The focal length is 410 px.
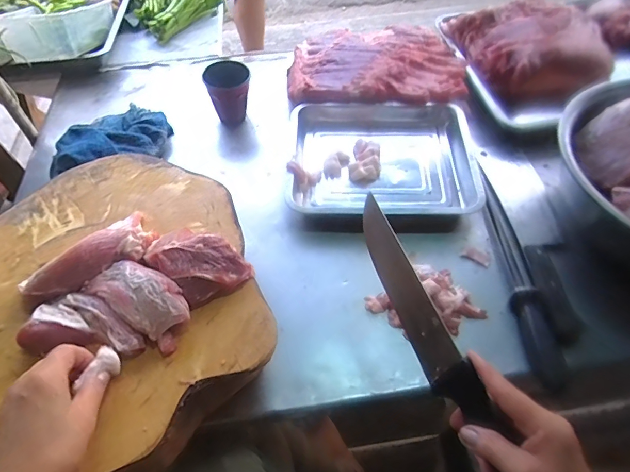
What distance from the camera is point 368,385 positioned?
505 millimetres

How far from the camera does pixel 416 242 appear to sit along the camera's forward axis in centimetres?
62.5

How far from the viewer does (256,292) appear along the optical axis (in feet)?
1.531

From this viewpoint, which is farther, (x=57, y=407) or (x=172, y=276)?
(x=172, y=276)

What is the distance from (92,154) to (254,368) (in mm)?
454

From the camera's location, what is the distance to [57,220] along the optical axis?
1.731 ft

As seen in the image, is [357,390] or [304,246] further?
[304,246]

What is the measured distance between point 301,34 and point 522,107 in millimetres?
2176

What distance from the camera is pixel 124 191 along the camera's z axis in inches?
21.95

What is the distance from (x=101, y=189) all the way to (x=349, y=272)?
36.0 centimetres

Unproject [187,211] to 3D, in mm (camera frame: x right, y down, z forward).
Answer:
(-168, -32, 541)

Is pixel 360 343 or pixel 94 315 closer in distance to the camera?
pixel 94 315

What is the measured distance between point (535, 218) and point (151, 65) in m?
0.816

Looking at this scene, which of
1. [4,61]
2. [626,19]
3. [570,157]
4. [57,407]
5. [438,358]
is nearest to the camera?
[57,407]

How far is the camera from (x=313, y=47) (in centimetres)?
84.6

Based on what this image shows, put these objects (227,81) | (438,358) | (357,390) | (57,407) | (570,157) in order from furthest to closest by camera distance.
(227,81)
(570,157)
(357,390)
(438,358)
(57,407)

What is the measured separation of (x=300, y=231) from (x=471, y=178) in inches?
11.63

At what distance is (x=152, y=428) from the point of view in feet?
1.245

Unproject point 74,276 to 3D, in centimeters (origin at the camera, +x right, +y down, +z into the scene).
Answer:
(-25.6, 4.4, 43.8)

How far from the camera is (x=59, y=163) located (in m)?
0.633

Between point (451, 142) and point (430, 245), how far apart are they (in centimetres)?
22.9

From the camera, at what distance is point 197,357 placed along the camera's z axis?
0.422 meters

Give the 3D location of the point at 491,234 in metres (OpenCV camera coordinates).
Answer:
(0.269, -0.002, 0.625)
